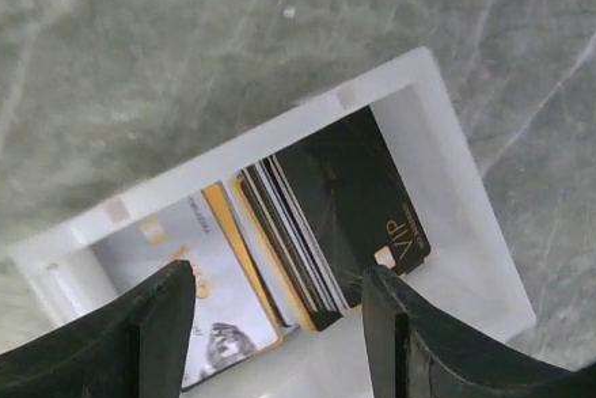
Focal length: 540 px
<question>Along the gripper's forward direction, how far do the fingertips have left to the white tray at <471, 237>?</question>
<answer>4.4cm</answer>
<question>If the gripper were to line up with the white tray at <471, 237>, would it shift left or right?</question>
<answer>Right</answer>
